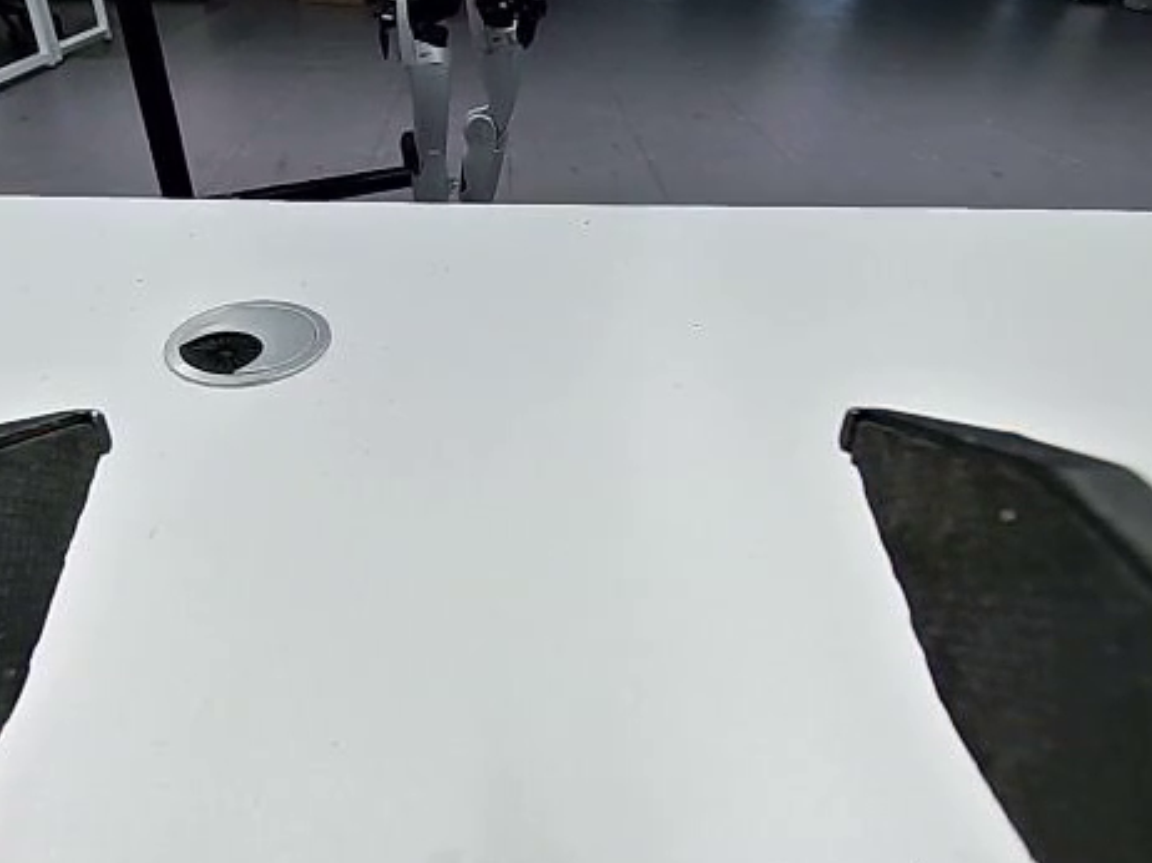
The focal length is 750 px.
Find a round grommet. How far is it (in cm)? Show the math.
Position in the image: (235, 345)
Edges: (165, 351), (331, 336)
Size in the image = √((331 - 165)² + (351 - 336)²) = 167 px
True size ≈ 6.1 cm
Distance from the camera = focal length × true size / size in the image = 750 × 6.1 / 167 = 27.4 cm
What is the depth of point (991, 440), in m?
0.076
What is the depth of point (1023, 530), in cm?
6.7
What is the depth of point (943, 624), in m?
0.079
